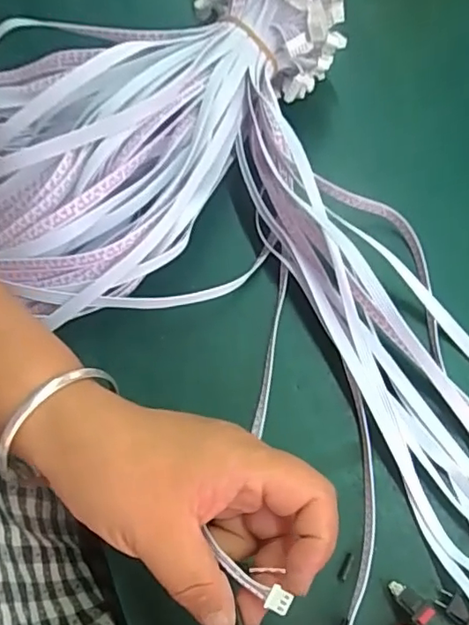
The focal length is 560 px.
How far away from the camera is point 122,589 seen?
273 millimetres

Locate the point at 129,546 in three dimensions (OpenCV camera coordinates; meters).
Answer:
(-0.040, 0.091, 0.201)

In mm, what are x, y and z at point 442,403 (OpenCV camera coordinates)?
(117, 54, 301)

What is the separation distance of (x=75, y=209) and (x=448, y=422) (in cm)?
22.9

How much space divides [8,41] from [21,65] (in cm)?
1.5

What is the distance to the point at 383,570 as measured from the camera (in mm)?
267

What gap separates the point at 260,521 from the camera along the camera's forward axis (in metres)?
0.219

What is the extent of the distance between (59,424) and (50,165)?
0.163m

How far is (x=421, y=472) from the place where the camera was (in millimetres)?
289

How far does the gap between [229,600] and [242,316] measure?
0.593 ft

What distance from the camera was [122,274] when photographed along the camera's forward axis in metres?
0.323

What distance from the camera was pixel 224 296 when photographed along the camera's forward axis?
341mm

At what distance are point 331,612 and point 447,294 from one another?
197 mm

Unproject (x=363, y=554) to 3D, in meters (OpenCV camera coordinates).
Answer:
(0.069, 0.130, 0.270)

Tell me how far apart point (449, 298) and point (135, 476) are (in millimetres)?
224

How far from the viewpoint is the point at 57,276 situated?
0.323 m

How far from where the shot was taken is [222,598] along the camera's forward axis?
0.196 m

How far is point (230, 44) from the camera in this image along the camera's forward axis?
35.9 cm
